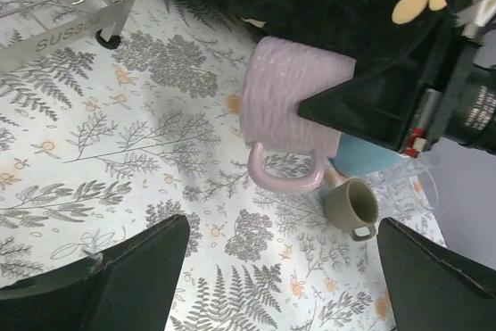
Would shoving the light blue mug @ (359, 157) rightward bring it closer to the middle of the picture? no
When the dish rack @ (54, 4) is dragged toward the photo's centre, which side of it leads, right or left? right
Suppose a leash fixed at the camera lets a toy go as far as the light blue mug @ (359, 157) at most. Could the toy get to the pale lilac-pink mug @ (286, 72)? yes
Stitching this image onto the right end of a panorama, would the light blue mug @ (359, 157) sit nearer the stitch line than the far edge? no
